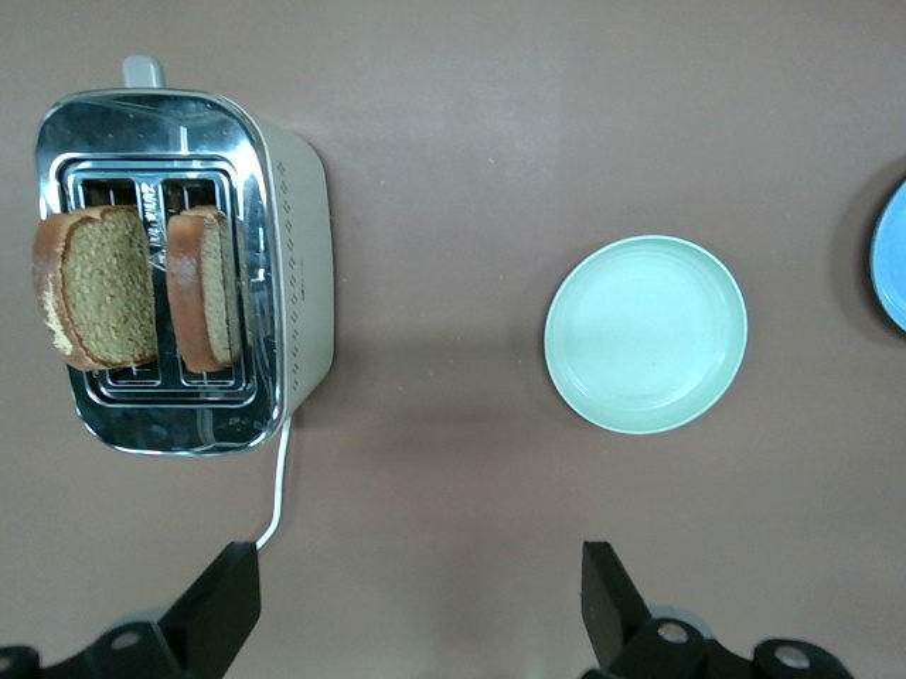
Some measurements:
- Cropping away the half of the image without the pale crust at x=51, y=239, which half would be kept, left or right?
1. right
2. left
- 2
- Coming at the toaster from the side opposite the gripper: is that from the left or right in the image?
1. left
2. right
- 1
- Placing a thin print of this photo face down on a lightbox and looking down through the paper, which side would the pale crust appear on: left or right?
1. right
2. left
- 1
